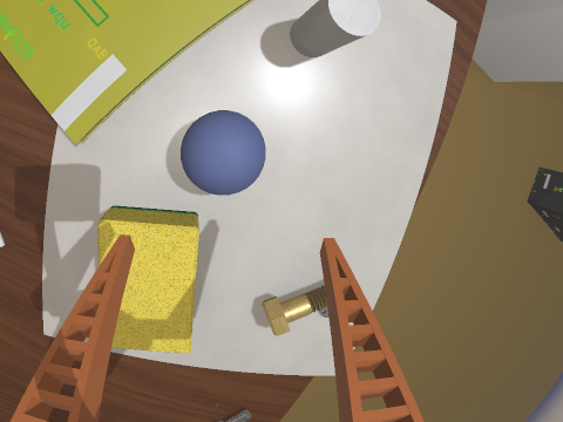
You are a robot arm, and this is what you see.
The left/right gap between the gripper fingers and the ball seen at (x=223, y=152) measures 5 mm left.
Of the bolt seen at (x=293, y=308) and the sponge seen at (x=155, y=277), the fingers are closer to the sponge.
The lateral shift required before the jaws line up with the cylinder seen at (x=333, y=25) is 57 mm right.
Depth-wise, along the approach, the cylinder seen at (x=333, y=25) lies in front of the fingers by 100 mm.
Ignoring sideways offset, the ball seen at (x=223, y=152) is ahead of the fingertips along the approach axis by 67 mm.
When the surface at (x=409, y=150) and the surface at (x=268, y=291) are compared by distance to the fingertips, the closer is the surface at (x=268, y=291).
